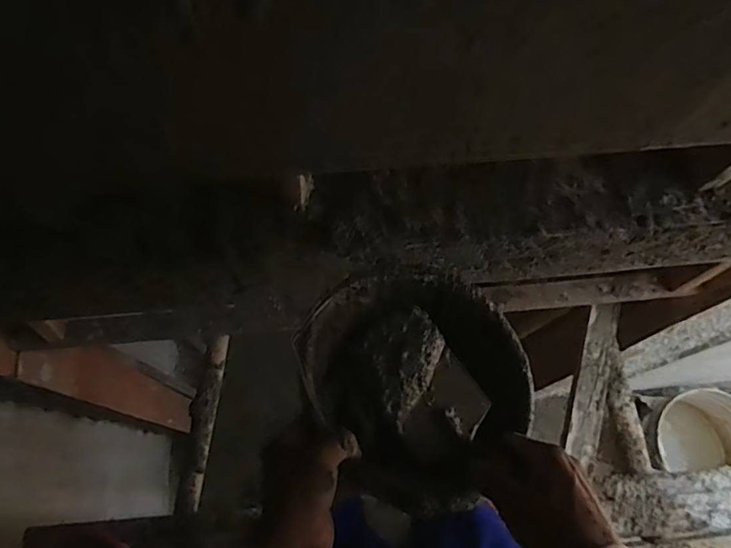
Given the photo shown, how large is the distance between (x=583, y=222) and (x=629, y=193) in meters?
0.099

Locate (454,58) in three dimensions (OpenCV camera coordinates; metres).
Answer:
(0.071, -0.171, 0.417)

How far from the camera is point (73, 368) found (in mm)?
1351

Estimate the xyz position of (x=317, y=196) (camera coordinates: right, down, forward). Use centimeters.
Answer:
(-6.8, -10.9, 74.5)

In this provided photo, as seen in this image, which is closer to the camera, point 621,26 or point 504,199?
point 621,26

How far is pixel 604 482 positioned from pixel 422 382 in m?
1.012

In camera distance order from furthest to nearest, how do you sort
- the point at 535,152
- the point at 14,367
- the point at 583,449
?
the point at 583,449
the point at 14,367
the point at 535,152

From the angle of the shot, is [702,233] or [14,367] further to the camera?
[14,367]

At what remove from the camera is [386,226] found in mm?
764

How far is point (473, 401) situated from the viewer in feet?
1.754

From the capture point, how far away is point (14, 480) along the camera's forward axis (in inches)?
56.24

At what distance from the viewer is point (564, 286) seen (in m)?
1.253

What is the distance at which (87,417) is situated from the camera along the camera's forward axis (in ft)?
5.633

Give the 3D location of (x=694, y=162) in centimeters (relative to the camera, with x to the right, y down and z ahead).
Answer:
(48.1, -16.3, 76.8)

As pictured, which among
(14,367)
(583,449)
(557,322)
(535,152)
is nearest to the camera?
(535,152)

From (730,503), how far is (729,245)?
0.801m

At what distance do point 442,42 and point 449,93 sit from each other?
0.061 metres

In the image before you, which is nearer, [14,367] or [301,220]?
[301,220]

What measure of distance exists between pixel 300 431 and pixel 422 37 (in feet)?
1.162

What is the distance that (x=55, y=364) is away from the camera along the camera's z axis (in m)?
1.276

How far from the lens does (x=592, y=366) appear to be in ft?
4.495

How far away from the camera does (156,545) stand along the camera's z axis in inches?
49.26

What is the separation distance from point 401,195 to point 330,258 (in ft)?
0.458
